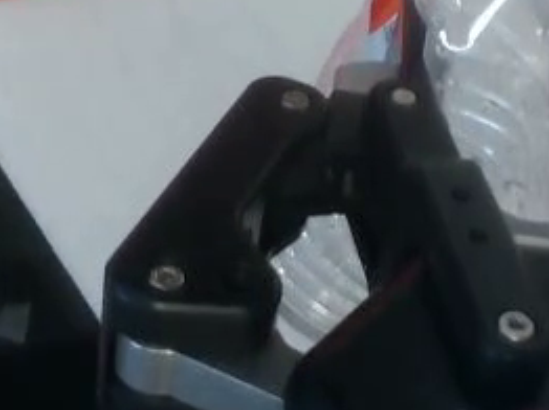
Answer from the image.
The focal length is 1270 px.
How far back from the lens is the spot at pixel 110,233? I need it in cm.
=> Roughly 75.0 centimetres from the viewpoint.
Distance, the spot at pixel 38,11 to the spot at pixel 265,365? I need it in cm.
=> The distance is about 53.8 centimetres.
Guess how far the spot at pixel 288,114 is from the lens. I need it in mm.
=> The spot at pixel 288,114 sits about 184 millimetres away.
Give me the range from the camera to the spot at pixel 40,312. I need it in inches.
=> Close to 74.6 inches.
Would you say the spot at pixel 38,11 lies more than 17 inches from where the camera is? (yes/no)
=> Yes.
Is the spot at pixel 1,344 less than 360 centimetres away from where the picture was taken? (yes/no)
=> Yes.
